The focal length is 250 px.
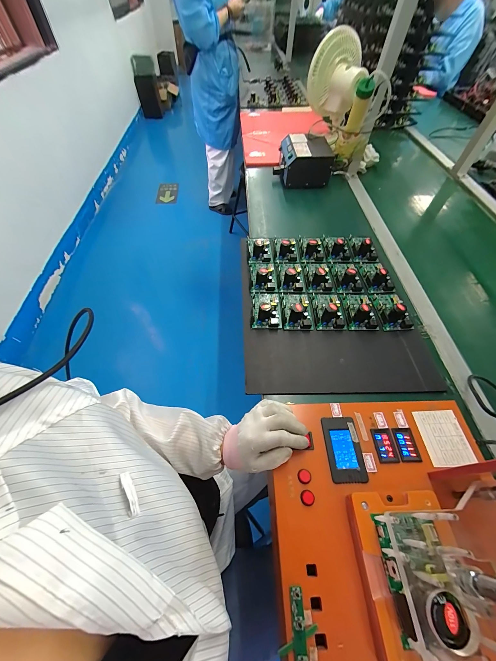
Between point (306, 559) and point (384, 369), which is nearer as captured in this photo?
point (306, 559)

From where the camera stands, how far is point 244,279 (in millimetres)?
715

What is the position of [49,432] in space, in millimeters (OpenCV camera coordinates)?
(-162, 85, 189)

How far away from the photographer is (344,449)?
34.8cm

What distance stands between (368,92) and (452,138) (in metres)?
0.960

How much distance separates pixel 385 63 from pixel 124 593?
1.290 m

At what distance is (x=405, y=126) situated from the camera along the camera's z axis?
4.960 ft

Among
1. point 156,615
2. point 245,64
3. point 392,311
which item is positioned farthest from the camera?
point 245,64

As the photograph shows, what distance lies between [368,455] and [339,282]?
1.540 ft

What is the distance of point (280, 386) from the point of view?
49.6 cm

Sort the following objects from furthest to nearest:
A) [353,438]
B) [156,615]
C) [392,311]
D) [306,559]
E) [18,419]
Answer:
1. [392,311]
2. [353,438]
3. [306,559]
4. [18,419]
5. [156,615]

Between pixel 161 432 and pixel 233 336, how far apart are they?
2131mm

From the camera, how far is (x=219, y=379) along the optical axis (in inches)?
104.21

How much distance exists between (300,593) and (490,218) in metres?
1.276

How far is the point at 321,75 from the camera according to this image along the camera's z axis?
3.358ft

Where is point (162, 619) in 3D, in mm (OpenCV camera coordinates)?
(-58, 197, 147)

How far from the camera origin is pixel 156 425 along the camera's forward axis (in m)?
0.382

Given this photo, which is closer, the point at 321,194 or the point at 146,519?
the point at 146,519

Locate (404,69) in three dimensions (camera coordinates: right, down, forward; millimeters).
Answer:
(758, -1251, 1342)

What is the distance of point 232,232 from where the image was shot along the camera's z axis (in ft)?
7.612

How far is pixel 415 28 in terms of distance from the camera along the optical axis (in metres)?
1.289

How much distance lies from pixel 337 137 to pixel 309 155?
0.180 metres

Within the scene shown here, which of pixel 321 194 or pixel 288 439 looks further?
pixel 321 194
